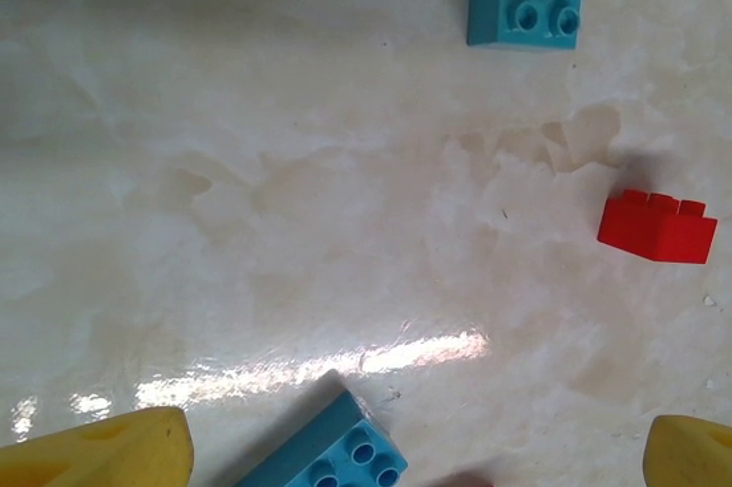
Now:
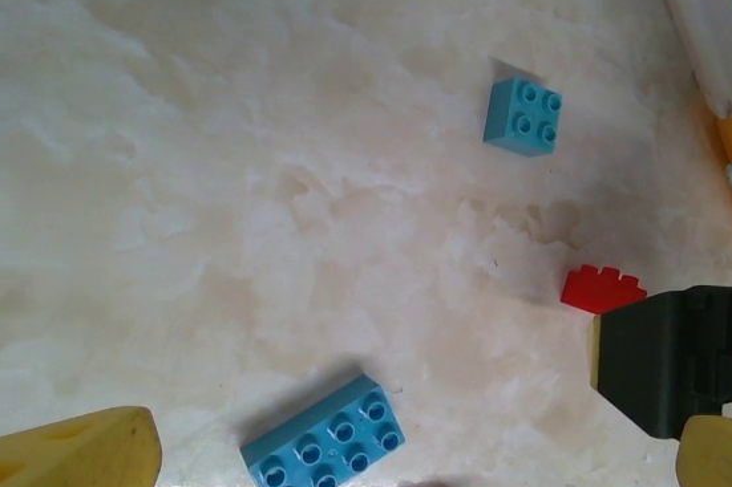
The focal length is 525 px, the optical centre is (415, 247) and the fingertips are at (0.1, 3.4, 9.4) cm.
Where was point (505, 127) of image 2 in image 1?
[497, 25]
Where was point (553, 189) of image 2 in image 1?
[579, 91]
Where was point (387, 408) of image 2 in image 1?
[376, 444]
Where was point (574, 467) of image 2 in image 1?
[621, 416]
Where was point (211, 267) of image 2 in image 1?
[101, 322]
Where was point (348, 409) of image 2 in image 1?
[328, 454]
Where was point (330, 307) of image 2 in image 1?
[283, 327]
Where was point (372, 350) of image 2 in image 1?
[352, 361]
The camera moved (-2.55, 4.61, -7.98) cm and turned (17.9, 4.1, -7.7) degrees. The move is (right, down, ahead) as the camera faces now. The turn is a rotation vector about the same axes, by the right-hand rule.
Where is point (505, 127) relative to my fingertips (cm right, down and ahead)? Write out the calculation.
In image 1: (497, 25)
Lens distortion: small
Corrected for the turn = (497, 25) rotated by (-17.9, -4.1, 7.7) degrees = (470, 211)
Shift in y = 211 − 127 = 84 px
Pixels from centre = 211 − 247 = -36 px
Depth = (focal length × move down − pixels from centre × move ahead) / shift = (525 × 4.61 − (-36) × (-7.98)) / 84 = (2420.25 − 287.28) / 84 = 2132.97 / 84 = 25.4 cm
Right of the camera = (x − centre x) × depth / focal length = (505 − 415) × 25.4 / 525 = 4.4 cm
Down from the camera = (y − centre y) × depth / focal length = (127 − 247) × 25.4 / 525 = -5.8 cm
Offset = (right, down, depth) − fingertips = (4.4, -5.8, 25.4) − (0.1, 3.4, 9.4) = (4.3, -9.2, 16.0) cm
Between the fingers? no
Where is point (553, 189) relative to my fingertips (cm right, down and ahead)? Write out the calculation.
In image 1: (579, 91)
Lens distortion: small
Corrected for the turn = (579, 91) rotated by (-17.9, -4.1, 7.7) degrees = (541, 280)
Shift in y = 280 − 189 = 91 px
Pixels from centre = 280 − 247 = 33 px
Depth = (focal length × move down − pixels from centre × move ahead) / shift = (525 × 4.61 − 33 × (-7.98)) / 91 = (2420.25 − (-263.34)) / 91 = 2683.59 / 91 = 29.5 cm
Right of the camera = (x − centre x) × depth / focal length = (553 − 415) × 29.5 / 525 = 7.8 cm
Down from the camera = (y − centre y) × depth / focal length = (189 − 247) × 29.5 / 525 = -3.3 cm
Offset = (right, down, depth) − fingertips = (7.8, -3.3, 29.5) − (0.1, 3.4, 9.4) = (7.7, -6.7, 20.1) cm
Between the fingers? no
